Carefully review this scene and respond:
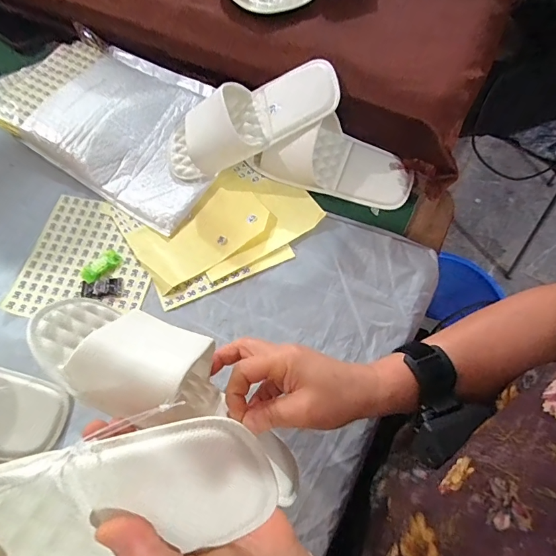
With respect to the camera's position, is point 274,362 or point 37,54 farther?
point 37,54

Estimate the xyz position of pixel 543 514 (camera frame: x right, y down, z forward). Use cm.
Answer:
(13.7, 12.2, 20.5)

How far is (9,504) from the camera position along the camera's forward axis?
7.83 inches

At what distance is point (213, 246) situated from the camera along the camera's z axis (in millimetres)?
501

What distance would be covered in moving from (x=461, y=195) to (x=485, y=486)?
130.5 centimetres

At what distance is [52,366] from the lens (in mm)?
263

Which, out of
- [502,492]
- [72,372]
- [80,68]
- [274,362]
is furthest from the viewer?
[80,68]

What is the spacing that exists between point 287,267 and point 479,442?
27.9 centimetres

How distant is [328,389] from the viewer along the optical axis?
12.07 inches

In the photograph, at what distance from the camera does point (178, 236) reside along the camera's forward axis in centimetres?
50.3

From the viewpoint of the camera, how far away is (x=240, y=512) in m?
0.21

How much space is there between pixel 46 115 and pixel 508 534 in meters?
0.67

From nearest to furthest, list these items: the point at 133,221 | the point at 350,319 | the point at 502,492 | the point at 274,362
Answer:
the point at 502,492 < the point at 274,362 < the point at 350,319 < the point at 133,221

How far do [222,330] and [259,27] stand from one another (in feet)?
1.28

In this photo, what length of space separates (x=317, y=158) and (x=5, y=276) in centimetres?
41.9

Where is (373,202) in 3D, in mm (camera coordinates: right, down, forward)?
(125, -99, 525)

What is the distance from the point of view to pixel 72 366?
0.841 feet

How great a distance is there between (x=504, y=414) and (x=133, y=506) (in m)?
0.25

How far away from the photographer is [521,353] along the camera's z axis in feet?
1.11

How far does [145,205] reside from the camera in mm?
520

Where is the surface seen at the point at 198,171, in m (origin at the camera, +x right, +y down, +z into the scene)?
(-0.104, -0.140, 0.523)

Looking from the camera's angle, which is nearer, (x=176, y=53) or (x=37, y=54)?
(x=176, y=53)

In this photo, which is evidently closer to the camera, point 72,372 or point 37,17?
point 72,372
